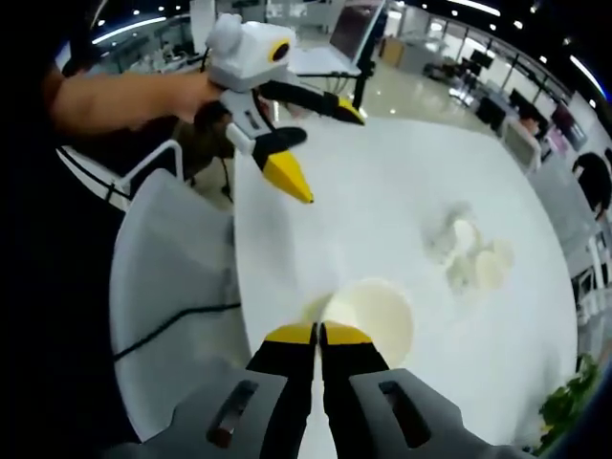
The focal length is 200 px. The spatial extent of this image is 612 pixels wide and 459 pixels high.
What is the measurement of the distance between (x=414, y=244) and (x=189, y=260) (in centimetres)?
36.4

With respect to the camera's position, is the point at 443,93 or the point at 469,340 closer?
the point at 469,340

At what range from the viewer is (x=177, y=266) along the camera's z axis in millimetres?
214

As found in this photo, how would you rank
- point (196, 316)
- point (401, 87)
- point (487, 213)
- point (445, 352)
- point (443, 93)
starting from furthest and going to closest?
1. point (443, 93)
2. point (401, 87)
3. point (487, 213)
4. point (445, 352)
5. point (196, 316)

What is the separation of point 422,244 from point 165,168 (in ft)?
2.85

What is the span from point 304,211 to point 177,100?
0.27 metres

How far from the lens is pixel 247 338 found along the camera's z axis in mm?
273

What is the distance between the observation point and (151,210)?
18.7cm

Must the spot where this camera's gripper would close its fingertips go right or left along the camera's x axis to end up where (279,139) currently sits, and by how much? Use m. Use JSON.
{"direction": "left", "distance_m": 0.044}

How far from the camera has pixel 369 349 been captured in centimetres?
7.6

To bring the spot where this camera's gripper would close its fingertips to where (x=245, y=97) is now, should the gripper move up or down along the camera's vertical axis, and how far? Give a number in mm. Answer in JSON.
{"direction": "up", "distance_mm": 189}

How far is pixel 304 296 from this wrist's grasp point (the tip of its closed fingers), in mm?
163

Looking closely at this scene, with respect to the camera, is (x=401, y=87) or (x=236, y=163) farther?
(x=401, y=87)

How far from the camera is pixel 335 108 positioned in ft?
0.71

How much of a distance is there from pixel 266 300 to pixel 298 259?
0.08m

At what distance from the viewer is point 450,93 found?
3.23 meters

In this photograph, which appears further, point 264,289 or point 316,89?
point 264,289

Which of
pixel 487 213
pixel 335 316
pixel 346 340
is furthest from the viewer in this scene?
pixel 487 213

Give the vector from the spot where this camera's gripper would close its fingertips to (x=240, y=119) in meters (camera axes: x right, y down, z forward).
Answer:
(-0.080, -0.158, 0.026)

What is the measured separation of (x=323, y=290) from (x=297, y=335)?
0.661 feet

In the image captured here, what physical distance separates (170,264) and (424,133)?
714mm

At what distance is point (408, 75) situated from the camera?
3.35m

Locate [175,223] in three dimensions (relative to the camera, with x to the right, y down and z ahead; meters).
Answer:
(-0.187, -0.012, 0.222)

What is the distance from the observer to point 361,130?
49.1 cm

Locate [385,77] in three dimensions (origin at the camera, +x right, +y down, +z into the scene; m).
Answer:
(1.385, -3.094, 3.014)

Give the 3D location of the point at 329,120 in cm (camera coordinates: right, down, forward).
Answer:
(3.6, -31.4, 50.5)

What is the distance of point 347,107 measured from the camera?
217 millimetres
